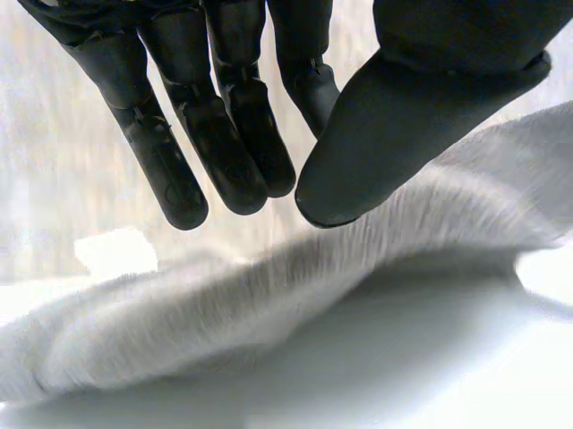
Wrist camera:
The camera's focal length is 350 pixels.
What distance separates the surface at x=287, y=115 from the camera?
The depth is 69.0 centimeters.
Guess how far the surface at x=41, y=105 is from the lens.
Roughly 57.2 centimeters from the viewpoint.
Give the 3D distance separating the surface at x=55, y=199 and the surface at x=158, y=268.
roughly 20.7 centimeters
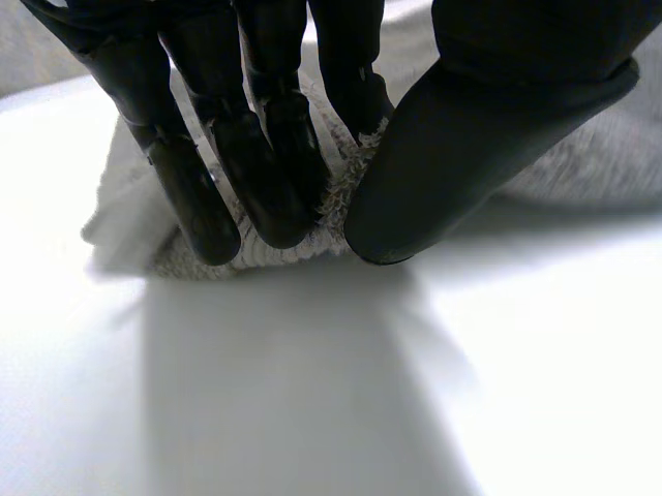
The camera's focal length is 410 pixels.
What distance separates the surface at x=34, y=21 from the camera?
The depth is 56.8 centimeters.
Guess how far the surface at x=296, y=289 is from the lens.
Roughly 29.8 centimeters from the viewpoint.
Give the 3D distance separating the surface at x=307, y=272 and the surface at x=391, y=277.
roughly 6.3 centimeters
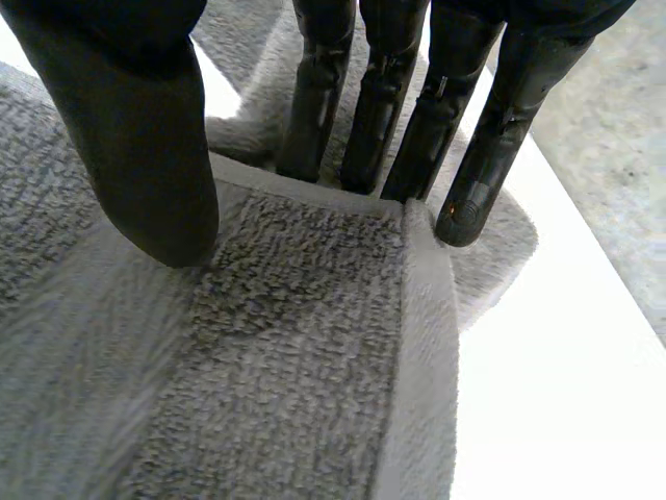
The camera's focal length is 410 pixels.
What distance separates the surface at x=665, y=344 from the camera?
The depth is 53.5 centimeters.
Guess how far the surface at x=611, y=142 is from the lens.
Roughly 55.6 centimeters from the viewpoint.
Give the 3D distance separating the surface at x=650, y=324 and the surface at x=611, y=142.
roughly 25.2 centimeters
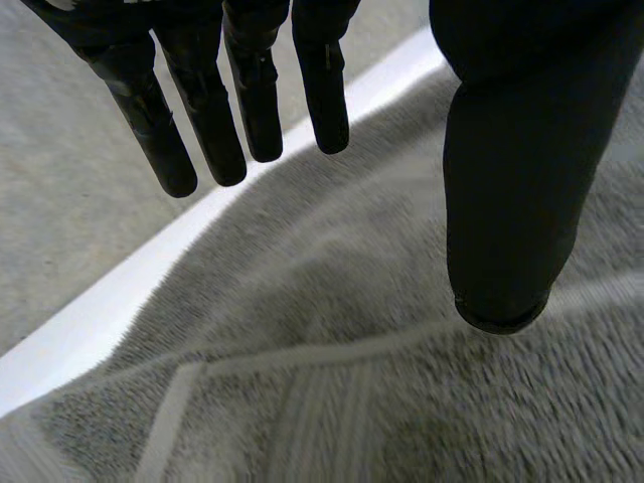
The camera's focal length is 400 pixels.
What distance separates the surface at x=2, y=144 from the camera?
The depth is 41.4 centimeters.
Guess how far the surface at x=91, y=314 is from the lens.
Roughly 41.1 centimeters from the viewpoint.
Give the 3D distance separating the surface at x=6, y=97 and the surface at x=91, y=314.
roughly 24.7 centimeters
